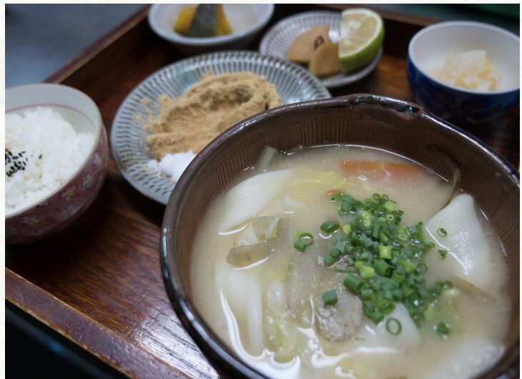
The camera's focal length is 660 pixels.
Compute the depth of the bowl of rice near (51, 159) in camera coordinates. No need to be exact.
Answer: About 373 millimetres
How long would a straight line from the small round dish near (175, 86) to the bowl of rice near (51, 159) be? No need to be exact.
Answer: About 109 millimetres
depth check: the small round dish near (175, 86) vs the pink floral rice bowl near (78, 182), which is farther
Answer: The small round dish
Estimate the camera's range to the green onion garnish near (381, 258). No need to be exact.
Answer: About 287 millimetres
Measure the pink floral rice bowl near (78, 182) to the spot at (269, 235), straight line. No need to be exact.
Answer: About 116 millimetres
